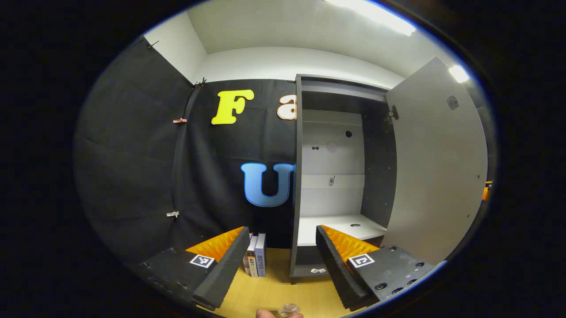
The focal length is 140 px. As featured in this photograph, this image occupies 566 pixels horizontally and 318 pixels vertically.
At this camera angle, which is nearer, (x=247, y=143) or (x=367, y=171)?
(x=367, y=171)

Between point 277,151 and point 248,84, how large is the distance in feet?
2.119

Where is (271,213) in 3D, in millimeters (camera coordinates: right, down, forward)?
(-61, 358, 806)

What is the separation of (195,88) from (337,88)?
1.093 meters

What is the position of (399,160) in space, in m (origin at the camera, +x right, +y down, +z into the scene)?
(0.405, -0.003, 0.360)

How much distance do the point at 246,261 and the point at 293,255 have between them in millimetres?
227

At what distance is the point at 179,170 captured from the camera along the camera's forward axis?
77.8cm

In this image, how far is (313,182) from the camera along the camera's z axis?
661 mm

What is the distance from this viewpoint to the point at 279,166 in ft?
2.722

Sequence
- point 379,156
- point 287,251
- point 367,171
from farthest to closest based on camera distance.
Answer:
point 287,251
point 367,171
point 379,156

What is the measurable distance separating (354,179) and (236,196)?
0.684m

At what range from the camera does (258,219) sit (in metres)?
0.803

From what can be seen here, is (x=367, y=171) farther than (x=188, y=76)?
No

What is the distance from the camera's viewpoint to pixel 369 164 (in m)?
0.607

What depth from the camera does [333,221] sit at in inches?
22.37

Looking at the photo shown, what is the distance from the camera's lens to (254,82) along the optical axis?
0.918m

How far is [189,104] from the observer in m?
0.840

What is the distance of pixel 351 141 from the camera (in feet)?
2.236

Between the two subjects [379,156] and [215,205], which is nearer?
[379,156]

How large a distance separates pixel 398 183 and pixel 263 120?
82.7 centimetres

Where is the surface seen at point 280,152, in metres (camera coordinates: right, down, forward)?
(-0.007, -0.063, 0.849)

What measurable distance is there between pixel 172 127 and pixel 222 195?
0.633m

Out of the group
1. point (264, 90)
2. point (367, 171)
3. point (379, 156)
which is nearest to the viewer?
point (379, 156)
